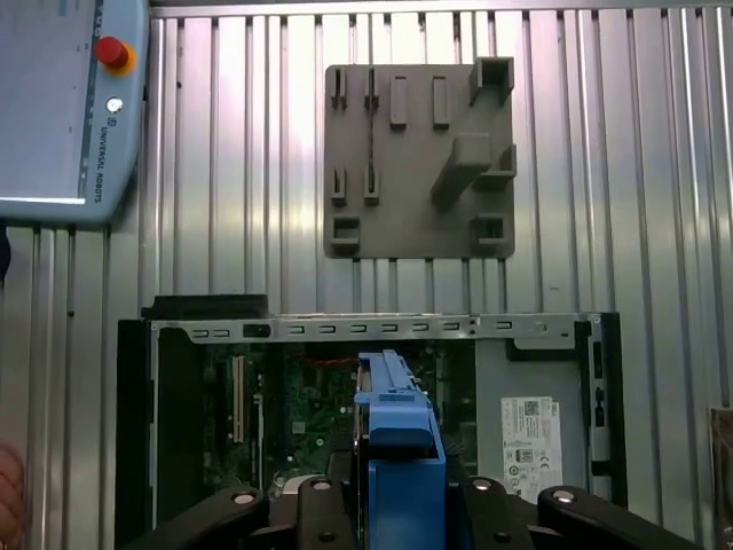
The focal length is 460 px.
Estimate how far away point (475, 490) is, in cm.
11.1
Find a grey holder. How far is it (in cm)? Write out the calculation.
Location: (420, 171)
Opposite edges: (420, 65), (420, 257)
Size in the image = 257 - 65 = 192 px
Actual size ≈ 21.5 cm
Depth = focal length * actual size / size in the image = 460 * 21.5 / 192 = 51.5 cm
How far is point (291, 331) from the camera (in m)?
0.323
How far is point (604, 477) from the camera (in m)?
0.320
